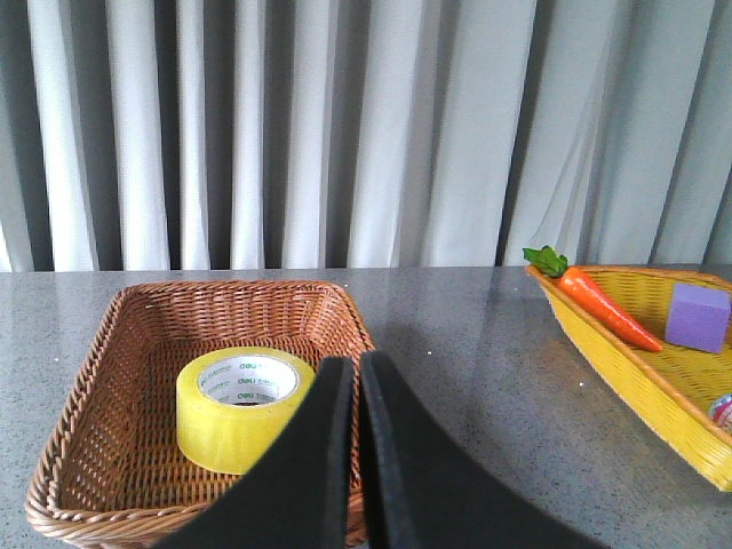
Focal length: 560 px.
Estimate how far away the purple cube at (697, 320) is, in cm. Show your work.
Actual size ≈ 7.4 cm
Edges: (692, 347), (704, 287)
Size in the image = √((704 - 692)² + (347 - 287)²) = 61 px
Distance = focal length · actual size / size in the image = 560 · 7.4 / 61 = 67.9 cm
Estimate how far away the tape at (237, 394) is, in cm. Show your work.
Actual size ≈ 11.3 cm
Edges: (192, 460), (267, 347)
Size in the image = √((267 - 192)² + (460 - 347)²) = 136 px
Distance = focal length · actual size / size in the image = 560 · 11.3 / 136 = 46.5 cm
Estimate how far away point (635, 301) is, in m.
0.74
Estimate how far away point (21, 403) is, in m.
0.50
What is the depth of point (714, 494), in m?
0.46
